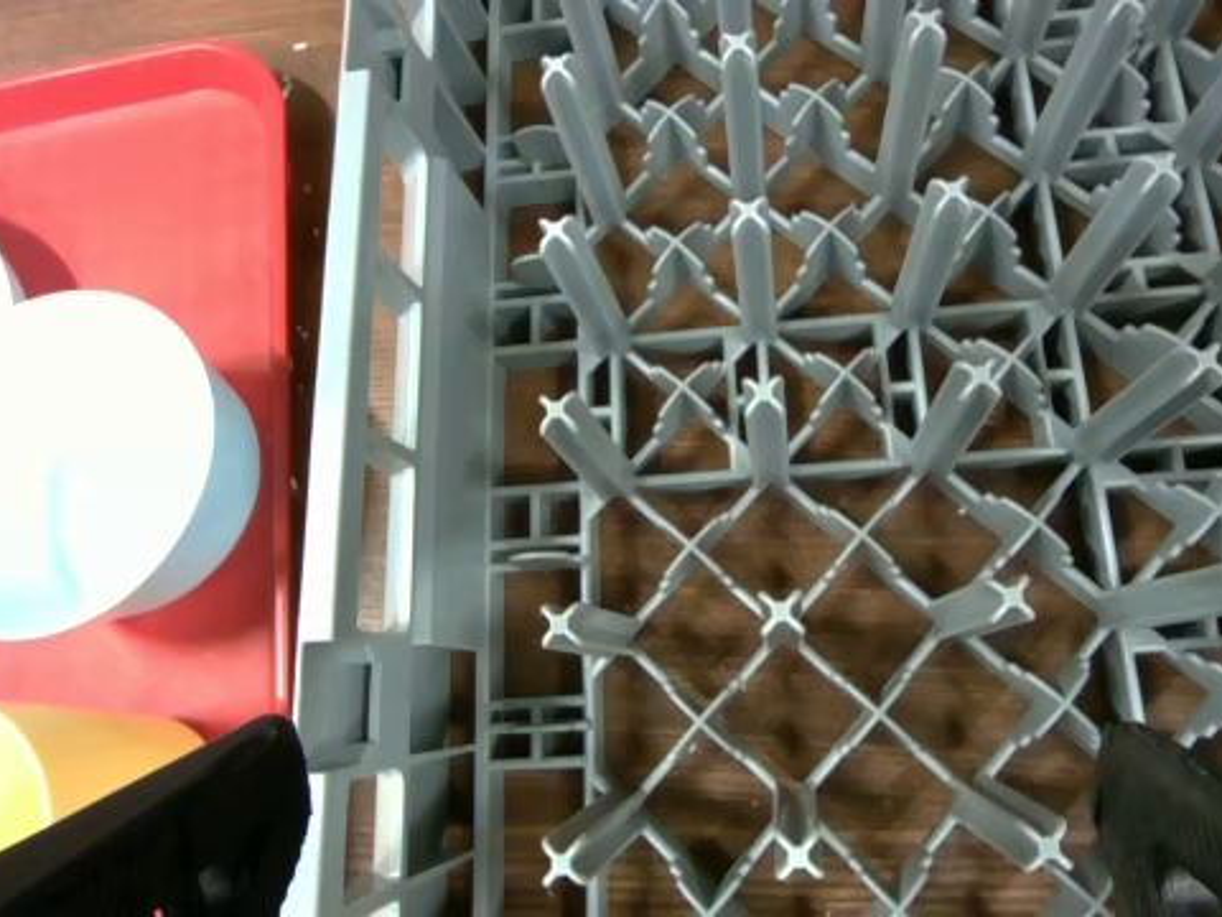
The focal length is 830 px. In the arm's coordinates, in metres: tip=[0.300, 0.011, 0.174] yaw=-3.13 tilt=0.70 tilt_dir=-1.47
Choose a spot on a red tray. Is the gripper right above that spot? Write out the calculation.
Red tray: at (110, 156)
Spot straight below the gripper: (747, 711)
Error right in the picture: about -0.276 m
Error up in the picture: about 0.230 m
Picture right, in the arm's axes = (cos(yaw), sin(yaw)) = (cos(-3.13), sin(-3.13)) = (-1.000, -0.012)
Picture up, in the arm's axes = (-sin(yaw), cos(yaw)) = (0.012, -1.000)
Move = error right * picture right + error up * picture up = -0.276 * (-1.000, -0.012) + 0.230 * (0.012, -1.000) = (0.279, -0.227) m
New position = tip + move = (0.300, 0.011) + (0.279, -0.227) = (0.579, -0.216) m
Distance to move = sqrt(0.279^2 + (-0.227)^2) = 0.360 m
Lined up (within 0.02 m)? 0.360 >= 0.02, so no
